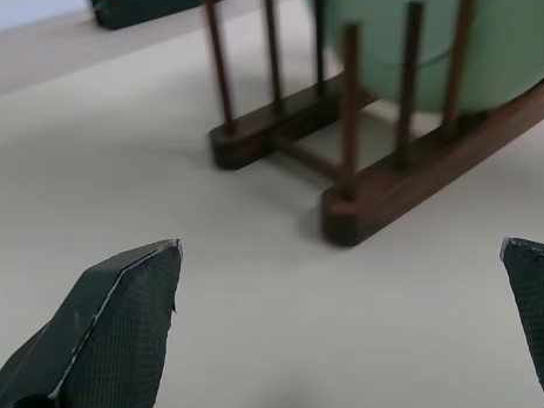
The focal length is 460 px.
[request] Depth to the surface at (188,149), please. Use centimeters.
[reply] In camera coordinates, the surface at (188,149) has a depth of 30.4 cm.
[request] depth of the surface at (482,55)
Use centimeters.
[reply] Measured from the camera, the surface at (482,55) is 22.5 cm away.
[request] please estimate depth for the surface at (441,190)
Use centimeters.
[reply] In this image, the depth of the surface at (441,190) is roughly 25.3 cm.
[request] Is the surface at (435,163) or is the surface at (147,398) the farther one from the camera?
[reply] Between the surface at (147,398) and the surface at (435,163), the one that lies farther from the camera is the surface at (435,163).
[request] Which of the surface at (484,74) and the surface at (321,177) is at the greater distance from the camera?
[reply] Checking the surface at (484,74) against the surface at (321,177), the farther from the camera turns out to be the surface at (321,177).
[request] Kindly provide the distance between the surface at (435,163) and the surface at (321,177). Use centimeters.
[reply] From the surface at (435,163) to the surface at (321,177) it is 6.4 cm.
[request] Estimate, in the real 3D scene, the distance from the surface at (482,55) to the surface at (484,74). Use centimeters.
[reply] The estimated distance from the surface at (484,74) to the surface at (482,55) is 1.2 cm.
